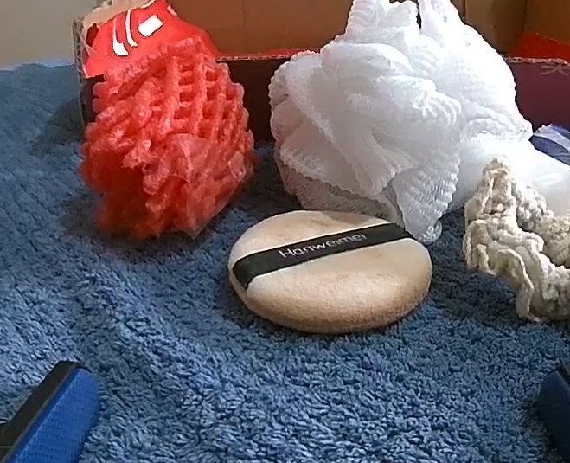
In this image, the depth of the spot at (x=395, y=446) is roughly 93mm.
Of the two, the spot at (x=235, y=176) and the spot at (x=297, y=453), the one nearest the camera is the spot at (x=297, y=453).
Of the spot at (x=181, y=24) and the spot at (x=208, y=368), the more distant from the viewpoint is the spot at (x=181, y=24).
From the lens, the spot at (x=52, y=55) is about 1388mm away.
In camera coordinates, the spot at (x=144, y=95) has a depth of 164mm.
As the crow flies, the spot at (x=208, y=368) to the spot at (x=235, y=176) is 72mm.
